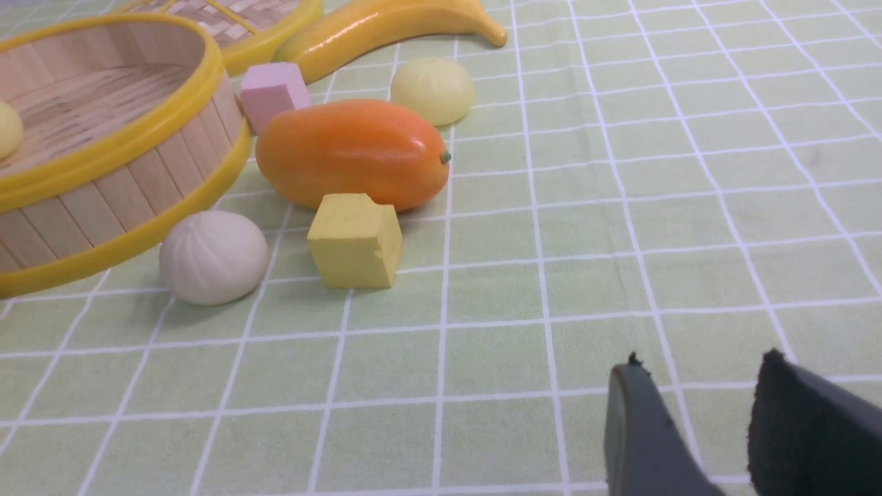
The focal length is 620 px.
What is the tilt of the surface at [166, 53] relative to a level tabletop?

87 degrees

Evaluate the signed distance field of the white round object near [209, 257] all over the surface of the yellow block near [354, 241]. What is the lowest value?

0.032 metres

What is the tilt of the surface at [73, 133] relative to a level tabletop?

2 degrees

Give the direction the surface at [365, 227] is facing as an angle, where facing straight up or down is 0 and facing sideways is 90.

1 degree

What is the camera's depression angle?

42 degrees

